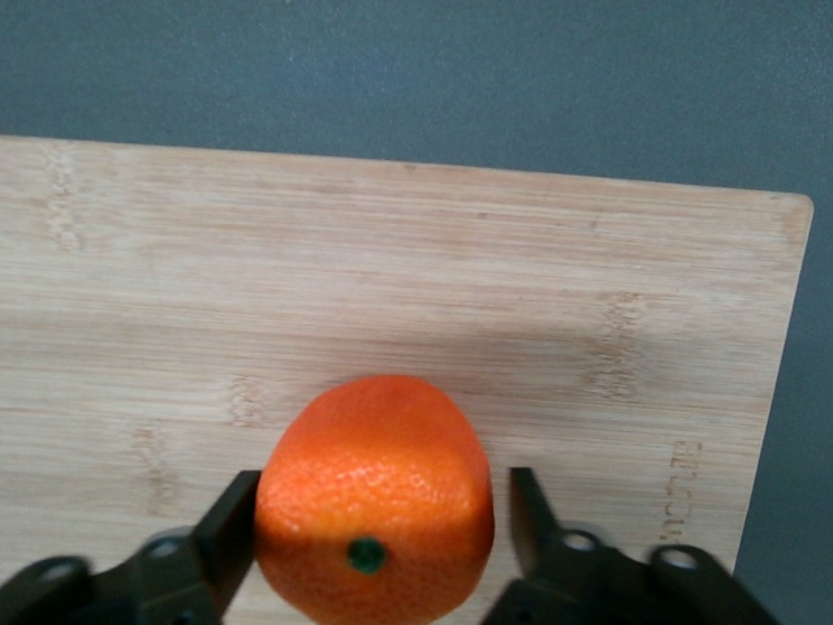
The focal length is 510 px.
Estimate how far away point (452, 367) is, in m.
0.170
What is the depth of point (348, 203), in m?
0.161
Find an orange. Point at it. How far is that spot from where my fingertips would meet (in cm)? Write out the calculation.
Where the fingertips would meet: at (388, 508), depth ≈ 16.4 cm
Orange: at (375, 503), depth ≈ 12.0 cm
Ahead = object depth - fingertip depth = 12.0 - 16.4 = -4.4 cm
Right of the fingertips ≈ 0.0 cm
Down from the fingertips ≈ -1.8 cm
Distance = sqrt(ahead^2 + right^2 + down^2) = sqrt((-4.4)^2 + 0.0^2 + (-1.8)^2) = 4.8 cm
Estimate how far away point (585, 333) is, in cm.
16.7
